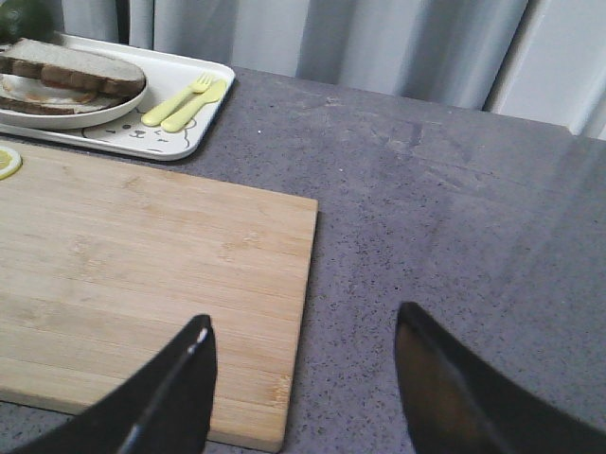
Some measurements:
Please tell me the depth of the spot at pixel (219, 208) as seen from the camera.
42.3 centimeters.

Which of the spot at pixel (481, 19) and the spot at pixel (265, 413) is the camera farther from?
The spot at pixel (481, 19).

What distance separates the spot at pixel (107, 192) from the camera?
41.8 centimeters.

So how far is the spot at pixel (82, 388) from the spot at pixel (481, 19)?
68.5 centimeters.

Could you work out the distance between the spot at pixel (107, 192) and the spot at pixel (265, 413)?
24.8 centimeters.

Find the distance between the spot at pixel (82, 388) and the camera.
27.6 centimeters.

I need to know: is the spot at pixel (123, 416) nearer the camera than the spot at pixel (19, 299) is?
Yes.

